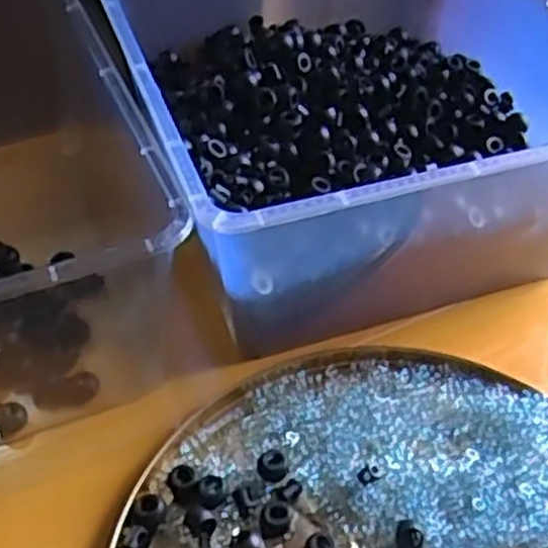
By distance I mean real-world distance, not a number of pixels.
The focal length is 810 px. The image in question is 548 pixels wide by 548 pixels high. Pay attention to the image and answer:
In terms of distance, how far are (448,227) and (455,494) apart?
154 millimetres

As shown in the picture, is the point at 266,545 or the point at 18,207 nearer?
the point at 266,545

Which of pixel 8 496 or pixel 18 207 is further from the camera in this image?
pixel 18 207

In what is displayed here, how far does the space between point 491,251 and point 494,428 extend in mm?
116

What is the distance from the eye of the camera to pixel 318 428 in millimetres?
465

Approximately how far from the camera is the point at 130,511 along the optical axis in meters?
0.431

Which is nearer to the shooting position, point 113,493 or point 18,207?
point 113,493

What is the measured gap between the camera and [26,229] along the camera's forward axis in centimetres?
59.7

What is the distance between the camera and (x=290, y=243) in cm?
45.9

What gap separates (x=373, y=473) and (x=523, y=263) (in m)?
0.191

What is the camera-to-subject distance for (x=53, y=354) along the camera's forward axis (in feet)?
1.634

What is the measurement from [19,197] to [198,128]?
159mm

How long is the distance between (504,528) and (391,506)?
0.199ft

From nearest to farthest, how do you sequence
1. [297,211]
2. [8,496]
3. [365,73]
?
[297,211], [8,496], [365,73]

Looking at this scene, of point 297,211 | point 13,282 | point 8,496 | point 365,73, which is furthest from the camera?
point 365,73

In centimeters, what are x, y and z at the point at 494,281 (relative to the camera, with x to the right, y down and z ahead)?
(15.0, 0.5, 54.1)

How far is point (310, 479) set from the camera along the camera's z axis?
0.443 m

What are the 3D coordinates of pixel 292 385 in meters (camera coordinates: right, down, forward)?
(0.012, 0.068, 0.494)

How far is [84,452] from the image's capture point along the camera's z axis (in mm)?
473

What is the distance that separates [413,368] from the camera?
0.500 meters

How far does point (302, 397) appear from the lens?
48.3 cm

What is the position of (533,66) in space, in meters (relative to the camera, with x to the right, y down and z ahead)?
(0.190, -0.152, 0.582)

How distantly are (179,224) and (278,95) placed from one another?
195 mm
